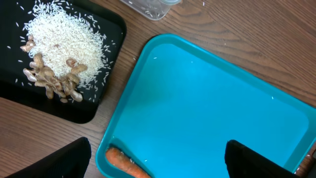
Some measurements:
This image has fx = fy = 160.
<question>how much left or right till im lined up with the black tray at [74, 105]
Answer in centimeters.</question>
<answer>15.4 left</answer>
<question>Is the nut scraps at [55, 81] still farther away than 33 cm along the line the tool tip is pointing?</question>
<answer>No</answer>
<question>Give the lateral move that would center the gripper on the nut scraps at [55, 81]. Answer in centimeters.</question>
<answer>17.9 left</answer>
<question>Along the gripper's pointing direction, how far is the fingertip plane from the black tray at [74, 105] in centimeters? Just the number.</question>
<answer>17.9</answer>
